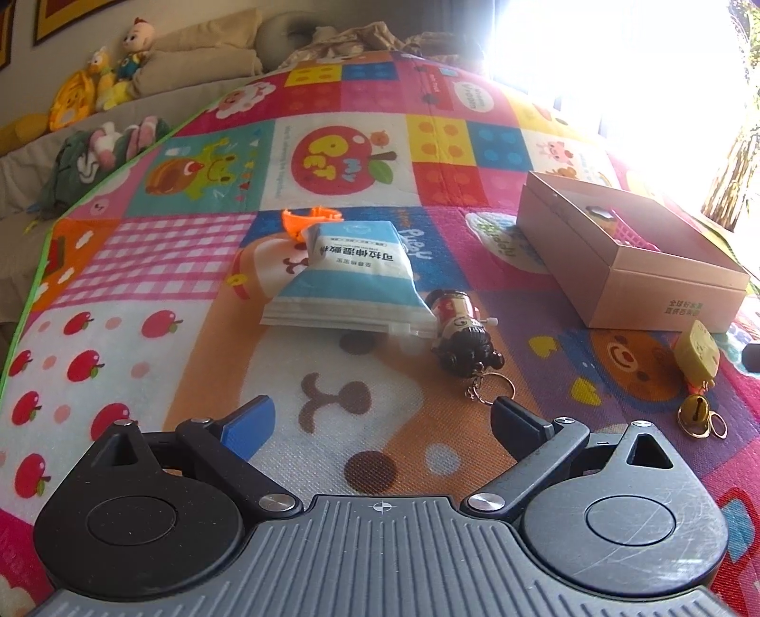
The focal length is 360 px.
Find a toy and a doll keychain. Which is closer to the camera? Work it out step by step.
Toy: at (291, 221), depth ≈ 30.0 cm
Doll keychain: at (465, 352), depth ≈ 18.0 cm
Compare the depths: 18.0 < 30.0
Answer: doll keychain
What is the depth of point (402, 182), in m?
0.46
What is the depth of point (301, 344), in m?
0.21
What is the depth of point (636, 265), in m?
0.20
